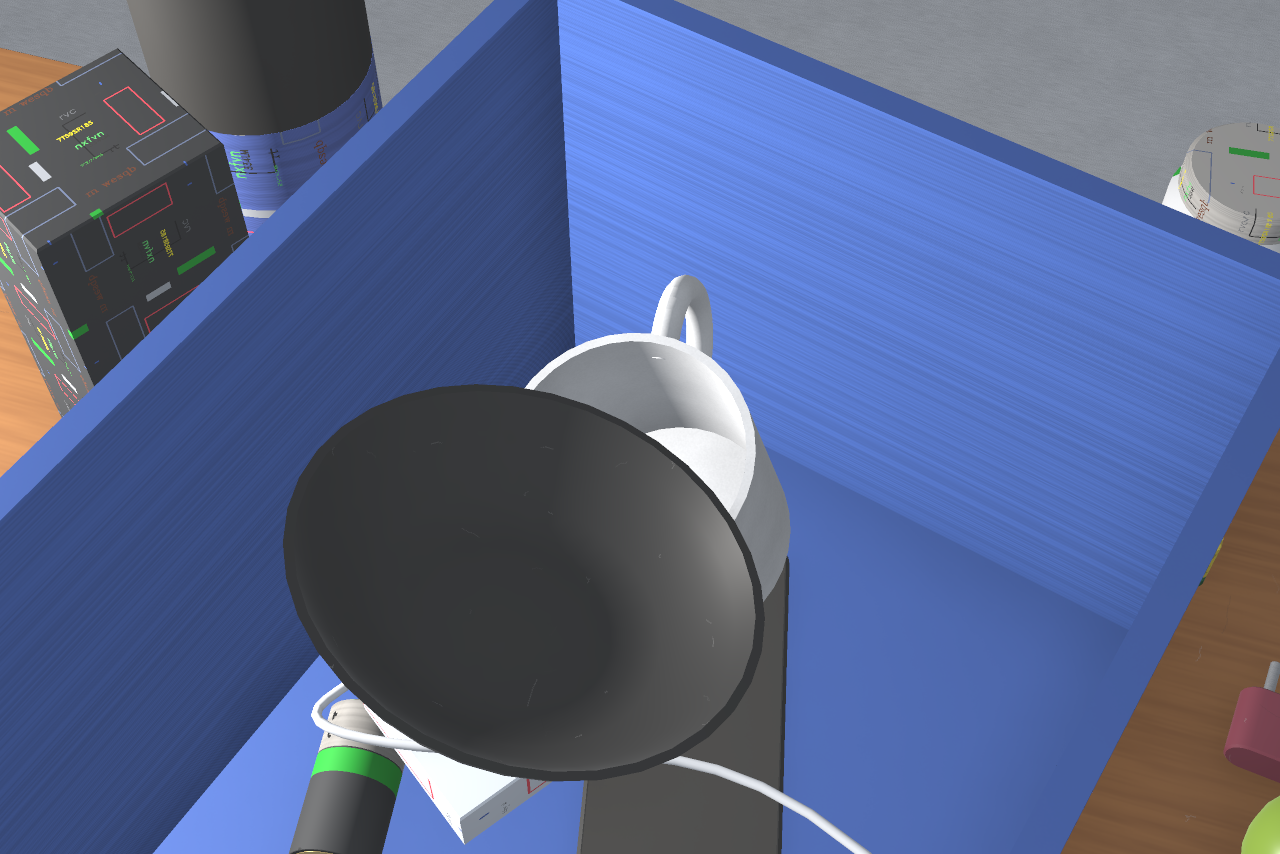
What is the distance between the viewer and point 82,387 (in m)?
0.649

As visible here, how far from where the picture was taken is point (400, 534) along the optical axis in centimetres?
52.6

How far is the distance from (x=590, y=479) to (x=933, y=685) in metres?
0.209

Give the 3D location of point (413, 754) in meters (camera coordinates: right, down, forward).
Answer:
(-0.081, 0.116, 0.608)

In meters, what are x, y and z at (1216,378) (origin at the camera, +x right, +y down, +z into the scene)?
(0.193, -0.016, 0.572)

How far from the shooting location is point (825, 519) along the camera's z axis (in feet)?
2.407

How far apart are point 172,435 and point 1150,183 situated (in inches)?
63.60

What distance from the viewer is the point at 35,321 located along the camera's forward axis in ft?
2.116

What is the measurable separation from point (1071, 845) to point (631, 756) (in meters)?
0.251

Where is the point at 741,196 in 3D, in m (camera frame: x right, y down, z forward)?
(0.038, -0.087, 0.643)

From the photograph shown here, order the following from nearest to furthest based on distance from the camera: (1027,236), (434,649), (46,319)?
(434,649) → (1027,236) → (46,319)

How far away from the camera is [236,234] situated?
0.633m

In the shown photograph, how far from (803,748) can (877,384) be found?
14.6 cm

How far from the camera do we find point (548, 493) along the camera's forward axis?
551mm

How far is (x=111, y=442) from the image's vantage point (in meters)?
0.506

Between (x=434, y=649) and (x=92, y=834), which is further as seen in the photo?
(x=92, y=834)

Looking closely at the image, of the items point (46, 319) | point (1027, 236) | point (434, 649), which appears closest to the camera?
point (434, 649)

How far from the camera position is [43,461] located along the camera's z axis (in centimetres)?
48.8

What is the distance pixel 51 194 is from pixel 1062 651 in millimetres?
426

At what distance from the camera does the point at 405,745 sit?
60.6 centimetres

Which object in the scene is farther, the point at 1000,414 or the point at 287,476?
the point at 1000,414

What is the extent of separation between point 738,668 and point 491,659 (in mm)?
73

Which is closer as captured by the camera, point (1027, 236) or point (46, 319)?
point (1027, 236)
